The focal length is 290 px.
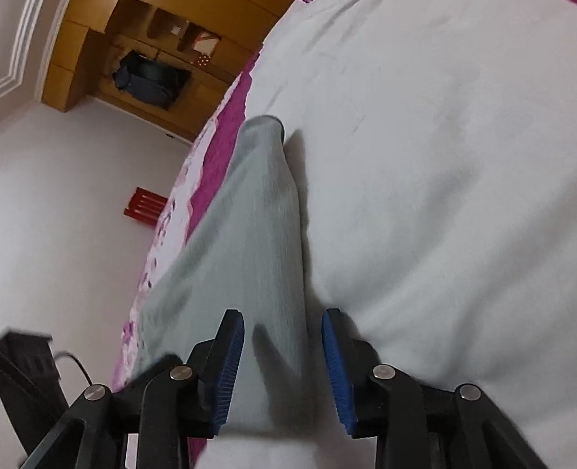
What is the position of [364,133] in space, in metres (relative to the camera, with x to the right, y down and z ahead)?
(0.044, -0.058, 0.158)

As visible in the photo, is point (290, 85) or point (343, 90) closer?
point (343, 90)

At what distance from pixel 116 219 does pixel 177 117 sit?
1716mm

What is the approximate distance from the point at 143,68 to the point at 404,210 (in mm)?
3537

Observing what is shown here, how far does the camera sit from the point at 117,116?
116.36 inches

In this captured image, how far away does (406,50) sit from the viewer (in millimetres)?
150

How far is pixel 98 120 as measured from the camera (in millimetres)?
2704

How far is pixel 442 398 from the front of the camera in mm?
63

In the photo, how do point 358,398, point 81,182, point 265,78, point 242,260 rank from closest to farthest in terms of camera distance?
point 358,398
point 242,260
point 265,78
point 81,182

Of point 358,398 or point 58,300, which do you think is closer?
point 358,398

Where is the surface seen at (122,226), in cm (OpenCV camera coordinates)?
(-138.4, -7.3, 216.3)

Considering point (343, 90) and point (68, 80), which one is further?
point (68, 80)

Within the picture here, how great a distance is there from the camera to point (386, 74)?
0.525 ft

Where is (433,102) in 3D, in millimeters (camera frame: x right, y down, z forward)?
(69, -63, 116)

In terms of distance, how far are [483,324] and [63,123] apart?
3617mm

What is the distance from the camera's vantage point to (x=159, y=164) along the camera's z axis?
2918mm

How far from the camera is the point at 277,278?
0.14 metres

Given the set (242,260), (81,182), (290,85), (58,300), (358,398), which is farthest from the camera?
(81,182)

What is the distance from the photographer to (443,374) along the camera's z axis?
2.78 inches

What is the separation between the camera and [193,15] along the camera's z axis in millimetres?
1967

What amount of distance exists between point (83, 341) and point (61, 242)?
2.573 feet

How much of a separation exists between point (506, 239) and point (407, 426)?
2.33 inches

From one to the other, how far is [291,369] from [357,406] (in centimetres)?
5.1
